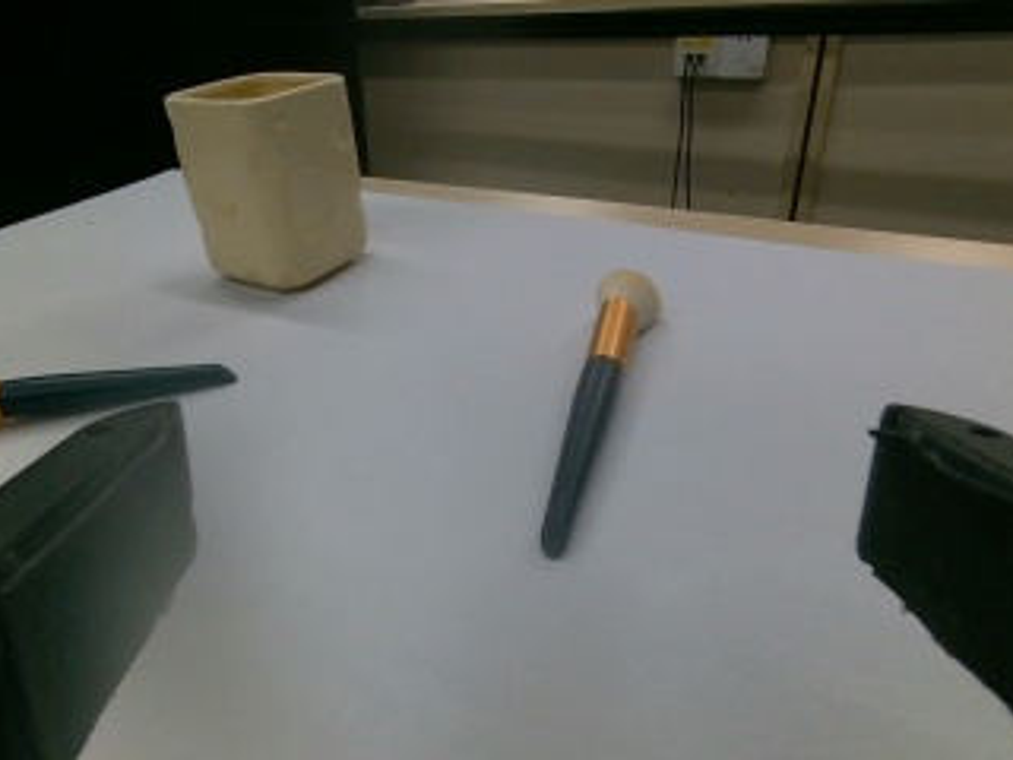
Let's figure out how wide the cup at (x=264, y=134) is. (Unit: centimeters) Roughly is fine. 10cm.
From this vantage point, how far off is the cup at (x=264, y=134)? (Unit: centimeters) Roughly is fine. 35cm.
